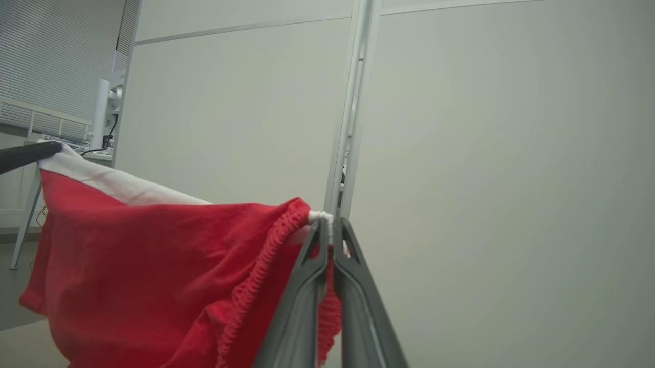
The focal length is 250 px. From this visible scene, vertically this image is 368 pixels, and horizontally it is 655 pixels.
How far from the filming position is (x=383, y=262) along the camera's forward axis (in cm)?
66.0

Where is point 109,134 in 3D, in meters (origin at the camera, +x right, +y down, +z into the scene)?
(-1.180, -0.380, 1.345)

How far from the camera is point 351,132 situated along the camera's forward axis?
0.728 meters

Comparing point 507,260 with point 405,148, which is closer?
point 507,260

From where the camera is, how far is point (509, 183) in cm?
57.4

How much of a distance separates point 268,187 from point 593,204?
0.811 m

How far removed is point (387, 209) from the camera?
668 mm

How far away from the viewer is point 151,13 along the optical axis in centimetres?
112.9

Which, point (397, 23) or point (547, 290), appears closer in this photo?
point (547, 290)

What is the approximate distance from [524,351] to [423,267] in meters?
0.270

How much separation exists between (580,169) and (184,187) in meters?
1.148

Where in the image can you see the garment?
[153, 266]

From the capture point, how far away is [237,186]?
850 millimetres

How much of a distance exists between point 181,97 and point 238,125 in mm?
330

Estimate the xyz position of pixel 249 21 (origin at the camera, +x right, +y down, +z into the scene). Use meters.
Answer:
(-0.277, -0.664, 0.903)

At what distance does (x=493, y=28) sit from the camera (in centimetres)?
61.0

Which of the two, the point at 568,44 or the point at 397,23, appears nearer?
the point at 568,44

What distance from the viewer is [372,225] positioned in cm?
68.0
